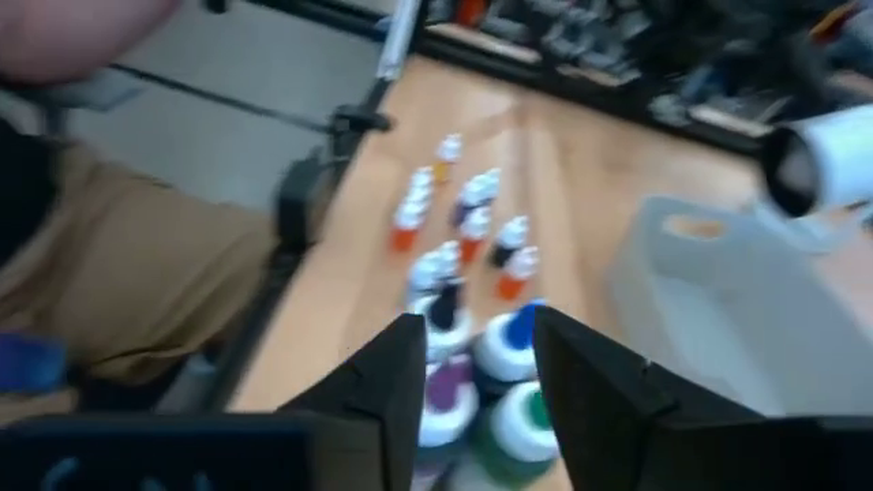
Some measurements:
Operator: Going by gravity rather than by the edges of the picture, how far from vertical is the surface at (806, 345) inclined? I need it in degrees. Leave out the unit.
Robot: 4
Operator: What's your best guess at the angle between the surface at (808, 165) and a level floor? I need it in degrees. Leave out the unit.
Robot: 55
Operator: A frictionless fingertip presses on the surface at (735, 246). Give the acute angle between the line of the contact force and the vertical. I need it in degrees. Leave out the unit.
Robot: 83
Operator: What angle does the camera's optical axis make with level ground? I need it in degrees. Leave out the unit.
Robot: 42
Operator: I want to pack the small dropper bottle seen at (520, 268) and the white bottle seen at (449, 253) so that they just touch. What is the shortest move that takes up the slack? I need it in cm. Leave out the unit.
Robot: 3.7
